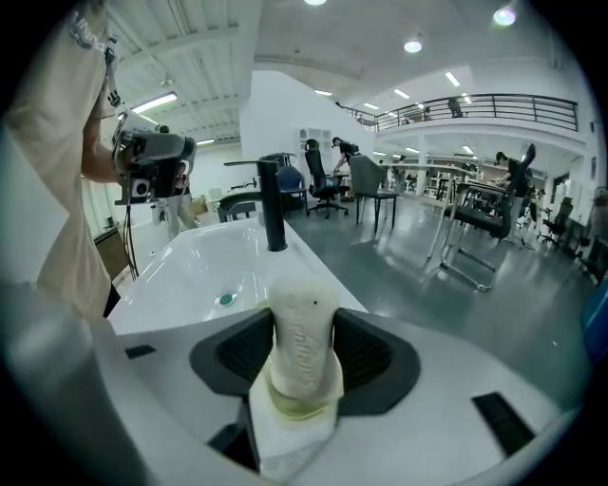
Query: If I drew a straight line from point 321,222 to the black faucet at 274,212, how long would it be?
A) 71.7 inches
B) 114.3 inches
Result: A) 71.7 inches
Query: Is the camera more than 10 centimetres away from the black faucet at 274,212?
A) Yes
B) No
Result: A) Yes
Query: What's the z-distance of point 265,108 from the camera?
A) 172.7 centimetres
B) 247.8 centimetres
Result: B) 247.8 centimetres
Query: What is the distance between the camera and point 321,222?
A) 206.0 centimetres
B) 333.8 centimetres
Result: A) 206.0 centimetres
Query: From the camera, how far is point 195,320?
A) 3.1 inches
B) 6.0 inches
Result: B) 6.0 inches
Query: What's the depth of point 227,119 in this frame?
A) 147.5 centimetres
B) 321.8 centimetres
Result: B) 321.8 centimetres
